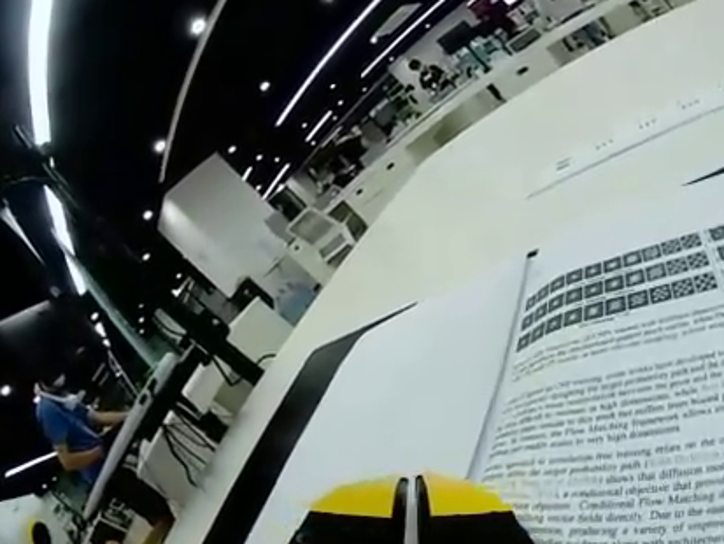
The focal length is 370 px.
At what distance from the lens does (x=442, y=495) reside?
3.33 inches

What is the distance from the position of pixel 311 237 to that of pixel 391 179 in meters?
1.120

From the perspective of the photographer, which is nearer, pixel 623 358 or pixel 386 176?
pixel 623 358

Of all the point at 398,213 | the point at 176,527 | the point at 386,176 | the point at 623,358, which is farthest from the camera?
the point at 386,176

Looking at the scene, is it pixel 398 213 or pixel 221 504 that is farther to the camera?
pixel 398 213

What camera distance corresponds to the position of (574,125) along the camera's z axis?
0.329 meters

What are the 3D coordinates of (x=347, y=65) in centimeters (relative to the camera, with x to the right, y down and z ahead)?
(-29.6, -325.0, 519.5)

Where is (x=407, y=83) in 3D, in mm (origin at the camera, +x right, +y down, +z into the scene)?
(602, -2836, 5009)

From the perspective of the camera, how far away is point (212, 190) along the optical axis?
452.3 cm

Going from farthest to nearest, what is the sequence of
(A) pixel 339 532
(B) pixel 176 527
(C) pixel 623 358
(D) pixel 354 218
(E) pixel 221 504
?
(D) pixel 354 218, (B) pixel 176 527, (E) pixel 221 504, (C) pixel 623 358, (A) pixel 339 532

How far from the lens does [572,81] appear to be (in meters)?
0.488

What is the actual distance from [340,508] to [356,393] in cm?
17.5

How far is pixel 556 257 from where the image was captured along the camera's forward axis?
0.590ft

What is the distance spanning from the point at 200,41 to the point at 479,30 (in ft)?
12.637

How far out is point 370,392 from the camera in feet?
0.771

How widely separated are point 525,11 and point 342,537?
4935 mm

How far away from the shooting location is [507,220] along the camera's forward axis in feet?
0.931

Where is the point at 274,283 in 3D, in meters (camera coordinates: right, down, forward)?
(-1.020, 0.118, 4.232)

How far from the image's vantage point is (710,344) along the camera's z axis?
7.3 centimetres

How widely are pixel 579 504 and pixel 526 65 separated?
2.190 m

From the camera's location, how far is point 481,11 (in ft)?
12.015

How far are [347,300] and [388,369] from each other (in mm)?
245

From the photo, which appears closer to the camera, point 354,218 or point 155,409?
point 155,409
